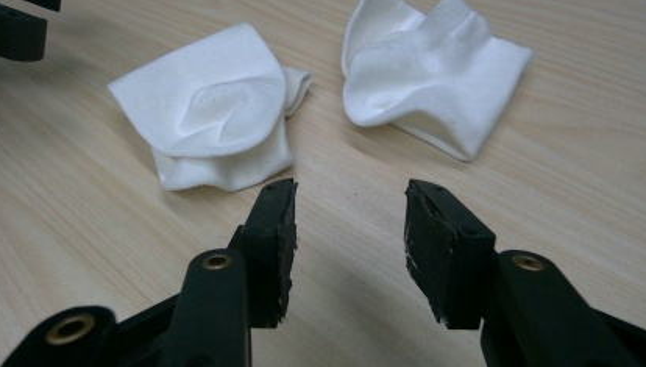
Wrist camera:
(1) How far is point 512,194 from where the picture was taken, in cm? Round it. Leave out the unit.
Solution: 15
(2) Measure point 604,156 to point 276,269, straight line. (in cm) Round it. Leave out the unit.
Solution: 17
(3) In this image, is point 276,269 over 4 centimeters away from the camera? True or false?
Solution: true
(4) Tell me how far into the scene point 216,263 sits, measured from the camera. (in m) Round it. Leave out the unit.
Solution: 0.07
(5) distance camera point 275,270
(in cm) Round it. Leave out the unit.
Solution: 7
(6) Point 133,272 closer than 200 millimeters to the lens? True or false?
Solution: true
